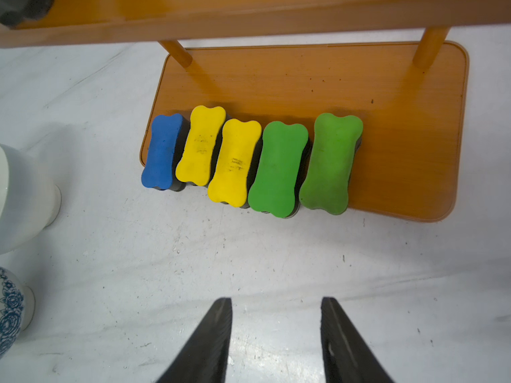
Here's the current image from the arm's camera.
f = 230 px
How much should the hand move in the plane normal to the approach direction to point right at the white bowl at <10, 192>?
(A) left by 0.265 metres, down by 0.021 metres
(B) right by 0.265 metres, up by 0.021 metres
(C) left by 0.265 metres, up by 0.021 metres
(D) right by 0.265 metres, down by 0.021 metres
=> A
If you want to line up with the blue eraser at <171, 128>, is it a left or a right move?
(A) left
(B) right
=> A
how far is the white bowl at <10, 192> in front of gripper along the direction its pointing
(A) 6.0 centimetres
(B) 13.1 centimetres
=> B
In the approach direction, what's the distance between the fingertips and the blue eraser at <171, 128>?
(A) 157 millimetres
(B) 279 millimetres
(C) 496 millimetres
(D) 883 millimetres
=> A
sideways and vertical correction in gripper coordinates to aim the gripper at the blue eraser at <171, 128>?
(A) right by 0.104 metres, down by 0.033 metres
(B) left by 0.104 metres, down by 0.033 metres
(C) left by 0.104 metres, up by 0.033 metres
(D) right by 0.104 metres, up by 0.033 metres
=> C
